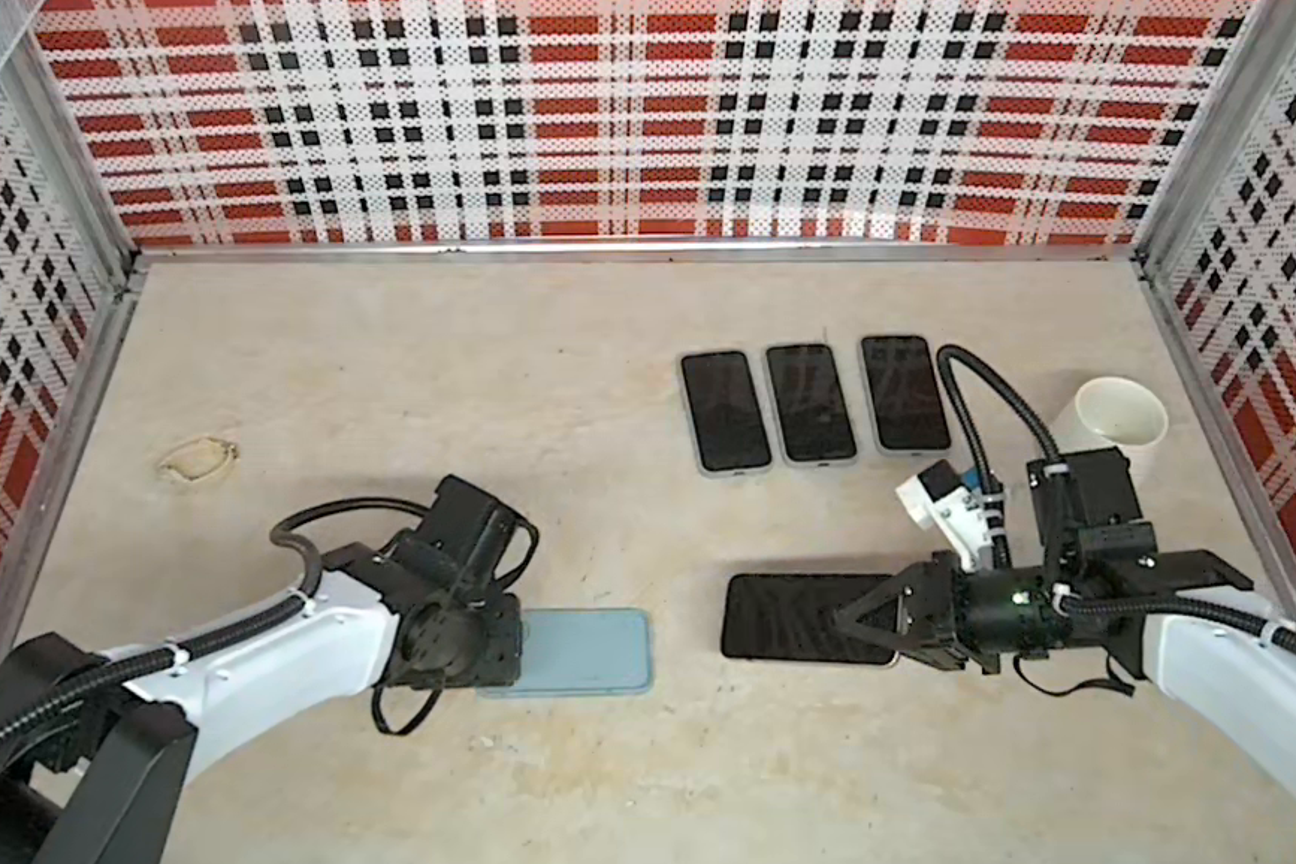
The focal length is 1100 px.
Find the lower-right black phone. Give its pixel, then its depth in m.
(809, 389), 1.176 m
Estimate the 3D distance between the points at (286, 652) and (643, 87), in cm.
74.6
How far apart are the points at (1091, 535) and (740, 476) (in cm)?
38.6
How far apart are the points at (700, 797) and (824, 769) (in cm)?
10.3
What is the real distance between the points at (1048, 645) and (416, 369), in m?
0.644
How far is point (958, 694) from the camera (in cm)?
91.6
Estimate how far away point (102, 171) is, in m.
1.176
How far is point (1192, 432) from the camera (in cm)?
107.6
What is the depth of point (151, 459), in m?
1.060
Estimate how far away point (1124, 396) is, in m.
0.995
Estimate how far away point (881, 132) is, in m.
1.179
